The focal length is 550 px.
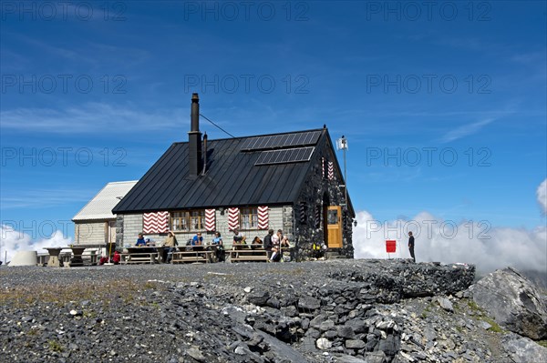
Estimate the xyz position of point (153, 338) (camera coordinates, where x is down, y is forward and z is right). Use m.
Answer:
(2.79, 9.75, -2.12)

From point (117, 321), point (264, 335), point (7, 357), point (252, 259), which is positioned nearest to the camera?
point (7, 357)

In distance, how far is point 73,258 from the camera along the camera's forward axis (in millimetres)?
26078

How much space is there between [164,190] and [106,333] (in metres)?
21.9

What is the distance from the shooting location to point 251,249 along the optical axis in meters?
25.3

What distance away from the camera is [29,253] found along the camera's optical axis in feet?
96.1

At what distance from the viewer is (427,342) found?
16.8 meters

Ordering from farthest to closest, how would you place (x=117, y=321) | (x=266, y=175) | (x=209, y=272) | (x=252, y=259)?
(x=266, y=175) → (x=252, y=259) → (x=209, y=272) → (x=117, y=321)

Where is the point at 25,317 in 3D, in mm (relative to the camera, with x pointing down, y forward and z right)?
(2335, 9477, -4254)

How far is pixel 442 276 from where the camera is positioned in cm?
2334

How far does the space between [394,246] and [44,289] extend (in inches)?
771

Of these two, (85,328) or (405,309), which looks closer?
(85,328)

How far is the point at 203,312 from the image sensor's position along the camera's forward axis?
11875mm

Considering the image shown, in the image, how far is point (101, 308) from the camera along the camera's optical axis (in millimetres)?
10375

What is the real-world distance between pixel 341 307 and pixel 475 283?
12.1 meters

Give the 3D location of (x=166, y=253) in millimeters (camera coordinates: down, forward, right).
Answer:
(3453, 26438, -5136)

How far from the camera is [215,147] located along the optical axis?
112 feet

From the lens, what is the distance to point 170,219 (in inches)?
1157

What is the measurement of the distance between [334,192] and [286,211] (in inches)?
274

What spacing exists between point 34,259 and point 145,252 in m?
7.14

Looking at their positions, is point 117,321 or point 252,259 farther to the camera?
point 252,259

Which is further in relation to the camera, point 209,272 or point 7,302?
point 209,272

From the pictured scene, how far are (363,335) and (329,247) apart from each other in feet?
53.7
